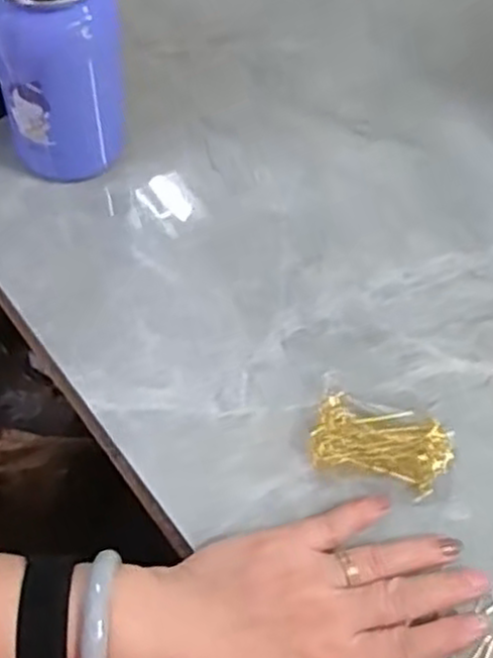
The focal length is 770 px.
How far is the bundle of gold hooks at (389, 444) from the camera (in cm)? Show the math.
Endpoints: (310, 425), (453, 463)
Actual size ≈ 7.8 cm
Apparent size = √((453 - 310)² + (463 - 425)²) = 148 px
Depth = focal length · actual size / apparent size = 770 · 7.8 / 148 = 40.6 cm
